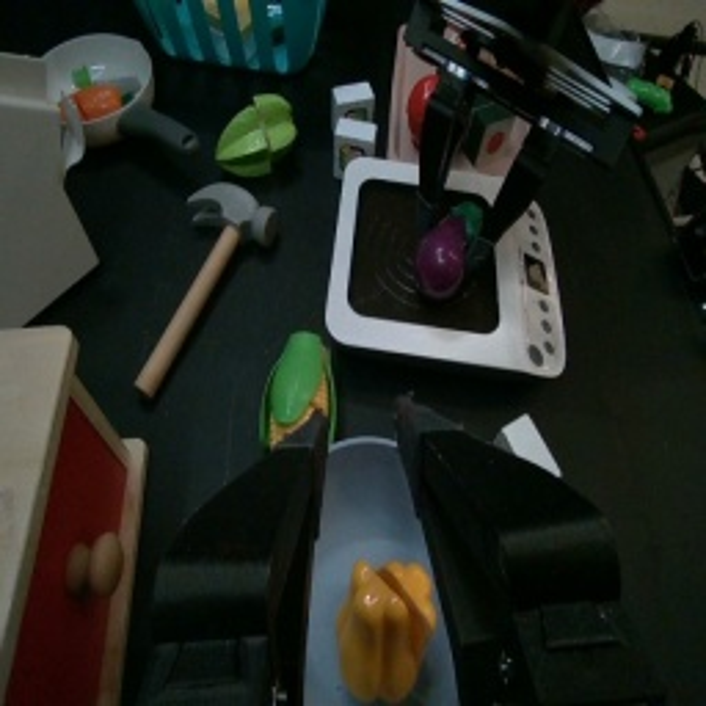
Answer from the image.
> Need depth of the yellow pepper @ 384,619 from the camera. Answer in centimetres. Digits only.
19.7
> In this image, which is closer: the point at 610,216 or the point at 56,674?
point at 56,674
> Depth of the point at 376,635 from the viewer? Answer in centimetres. Digits only.
19.8
> What's the front-to-back distance from the point at 384,348 to the point at 153,125, relative to the camera? Answer in centimetres. Digits only.
9.3
